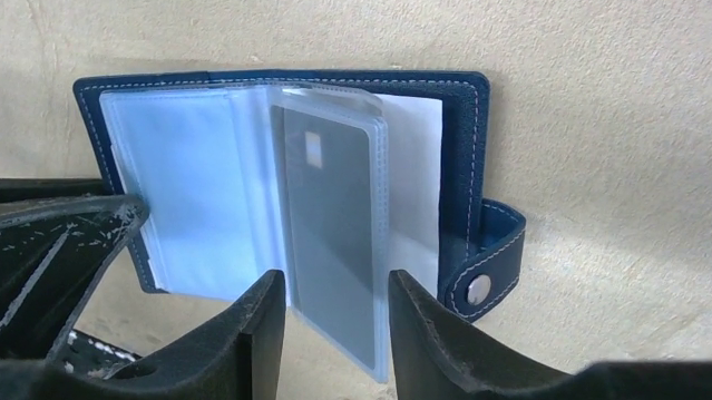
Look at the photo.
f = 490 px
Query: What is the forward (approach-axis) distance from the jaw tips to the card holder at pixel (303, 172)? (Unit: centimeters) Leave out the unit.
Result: 3.8
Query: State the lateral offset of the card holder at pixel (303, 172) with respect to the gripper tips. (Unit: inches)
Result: left: 0.4
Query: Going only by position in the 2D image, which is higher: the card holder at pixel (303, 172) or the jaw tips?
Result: the card holder at pixel (303, 172)
